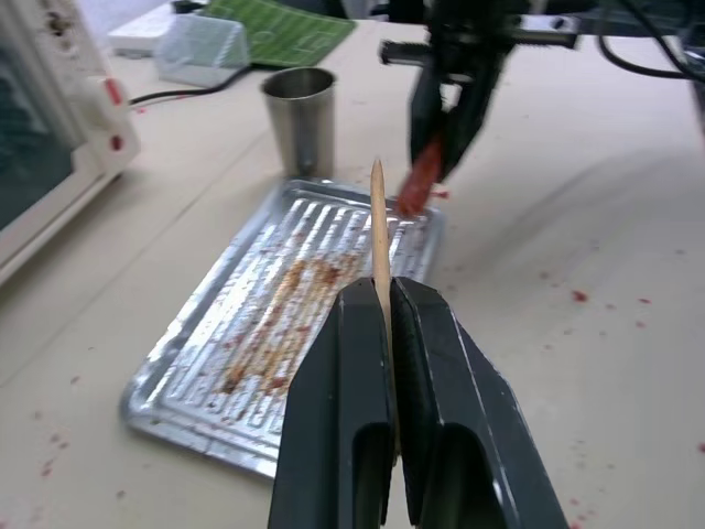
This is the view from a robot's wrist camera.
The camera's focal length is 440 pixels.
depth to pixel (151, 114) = 50.8 centimetres
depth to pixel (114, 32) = 65.1 centimetres
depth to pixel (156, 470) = 21.1 centimetres
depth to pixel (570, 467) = 19.6 centimetres
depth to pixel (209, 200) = 37.8 centimetres
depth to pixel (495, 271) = 29.1 centimetres
